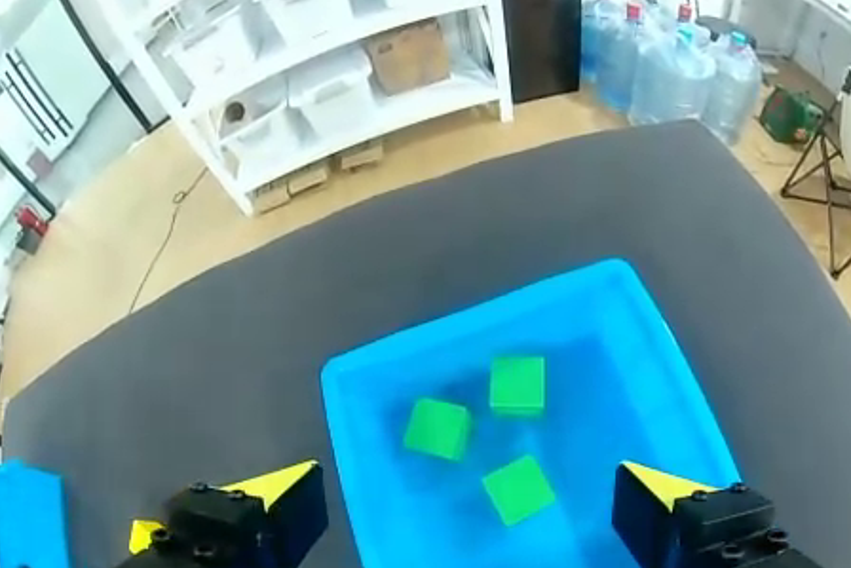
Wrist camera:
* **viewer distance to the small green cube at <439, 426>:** 21.4 centimeters
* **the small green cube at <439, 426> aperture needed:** 3.4 centimeters
